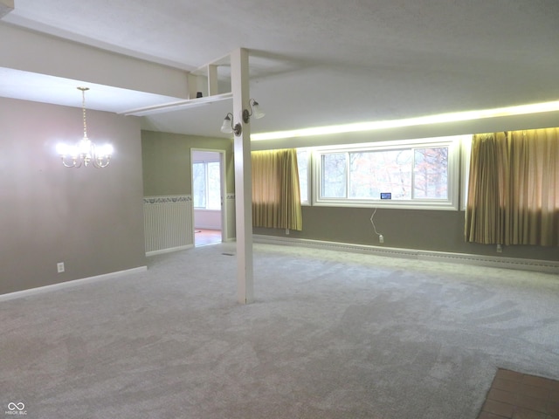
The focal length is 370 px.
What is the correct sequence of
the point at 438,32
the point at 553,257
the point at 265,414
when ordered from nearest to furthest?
the point at 265,414, the point at 438,32, the point at 553,257

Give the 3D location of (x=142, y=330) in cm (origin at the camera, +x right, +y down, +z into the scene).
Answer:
(-122, 108, 332)

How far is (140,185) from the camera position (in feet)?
18.1

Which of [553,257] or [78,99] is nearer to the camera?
[78,99]

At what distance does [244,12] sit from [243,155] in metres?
1.45

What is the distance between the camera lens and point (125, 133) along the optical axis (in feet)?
17.4

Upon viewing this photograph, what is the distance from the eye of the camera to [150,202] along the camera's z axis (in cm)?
677

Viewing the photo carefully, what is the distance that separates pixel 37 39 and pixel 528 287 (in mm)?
5806

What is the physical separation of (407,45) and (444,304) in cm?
261

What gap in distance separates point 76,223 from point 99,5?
10.3ft

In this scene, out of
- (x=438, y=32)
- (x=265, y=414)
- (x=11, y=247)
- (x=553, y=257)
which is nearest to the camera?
(x=265, y=414)

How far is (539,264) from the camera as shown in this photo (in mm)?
5266

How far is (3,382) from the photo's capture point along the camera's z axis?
8.09 ft

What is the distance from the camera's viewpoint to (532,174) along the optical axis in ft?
17.0

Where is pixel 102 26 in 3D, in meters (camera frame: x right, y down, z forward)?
(-1.38, -1.43, 2.88)

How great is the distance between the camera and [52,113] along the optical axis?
4.53 meters

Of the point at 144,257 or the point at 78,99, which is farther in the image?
the point at 144,257

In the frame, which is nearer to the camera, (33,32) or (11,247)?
(33,32)

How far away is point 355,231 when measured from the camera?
6.93 metres

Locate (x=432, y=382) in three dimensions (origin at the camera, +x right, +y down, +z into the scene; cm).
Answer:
(100, 113, 242)

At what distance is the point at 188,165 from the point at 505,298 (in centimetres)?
575

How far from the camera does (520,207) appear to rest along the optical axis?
5.27 meters

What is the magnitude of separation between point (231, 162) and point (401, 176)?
12.5ft
